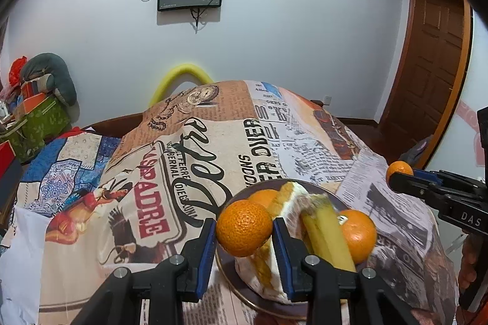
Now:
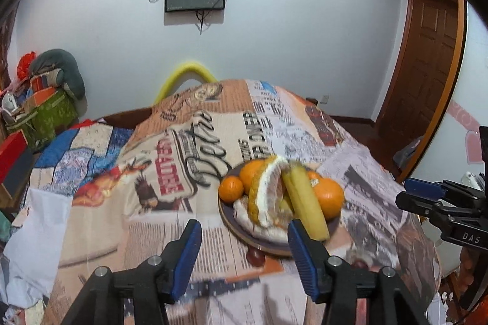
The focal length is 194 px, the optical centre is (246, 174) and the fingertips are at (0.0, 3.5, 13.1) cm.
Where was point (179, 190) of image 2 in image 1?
[163, 230]
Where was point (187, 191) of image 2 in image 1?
[174, 232]
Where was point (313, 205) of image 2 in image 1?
[340, 250]
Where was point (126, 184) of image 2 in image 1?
[101, 218]
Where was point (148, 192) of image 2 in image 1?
[126, 232]
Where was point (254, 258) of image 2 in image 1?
out of view
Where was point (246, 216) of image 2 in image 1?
[253, 273]
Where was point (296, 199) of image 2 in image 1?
[319, 242]
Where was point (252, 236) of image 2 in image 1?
[260, 297]
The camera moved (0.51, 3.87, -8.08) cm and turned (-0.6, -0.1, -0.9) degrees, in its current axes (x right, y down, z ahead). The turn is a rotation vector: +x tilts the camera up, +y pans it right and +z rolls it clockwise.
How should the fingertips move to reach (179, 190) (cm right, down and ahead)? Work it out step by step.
Match in image 1: (163, 230)
Lens distortion: too large to triangulate
Estimated depth: about 29.4 cm
Right of the camera: about -10.6 cm
Down from the camera: about 2.5 cm
From the fingertips = (right, down, depth) - fingertips = (-10.6, 2.5, 29.4) - (0.0, 3.5, 13.1) = (-10.6, -1.0, 16.3) cm
Between the fingers? no
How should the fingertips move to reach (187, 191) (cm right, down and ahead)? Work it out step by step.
Match in image 1: (174, 232)
Lens distortion: too large to triangulate
Estimated depth: about 29.2 cm
Right of the camera: about -9.2 cm
Down from the camera: about 2.7 cm
From the fingertips = (right, down, depth) - fingertips = (-9.2, 2.7, 29.2) - (0.0, 3.5, 13.1) = (-9.2, -0.8, 16.1) cm
Between the fingers? no
